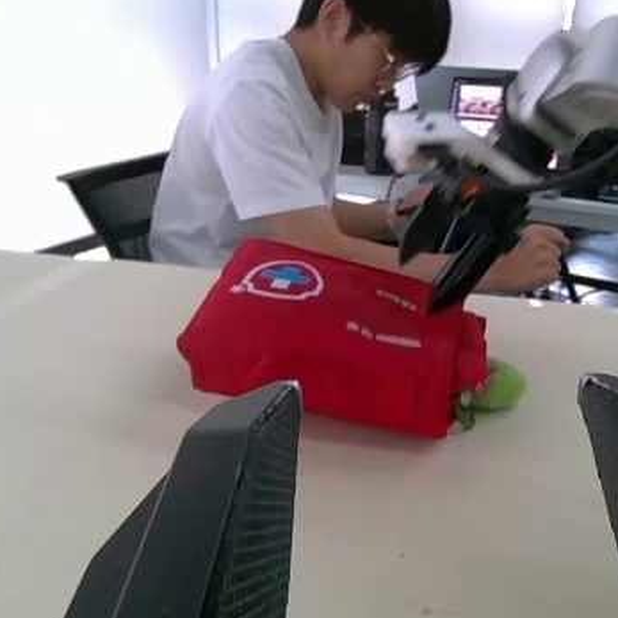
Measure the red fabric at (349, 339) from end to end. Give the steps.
Real size ≈ 18.8 cm
Edge pixels: (199, 308), (485, 367)
Size in the image = √((485 − 199)² + (367 − 308)²) = 292 px
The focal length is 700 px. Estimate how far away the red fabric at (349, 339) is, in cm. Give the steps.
Depth = focal length × real size ÷ size in the image = 700 × 18.8 ÷ 292 = 45.1 cm
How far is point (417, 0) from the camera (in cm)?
101.1
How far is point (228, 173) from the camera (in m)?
0.910
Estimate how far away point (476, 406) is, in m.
0.473
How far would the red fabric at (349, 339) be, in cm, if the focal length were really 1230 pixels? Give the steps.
Depth = focal length × real size ÷ size in the image = 1230 × 18.8 ÷ 292 = 79.2 cm
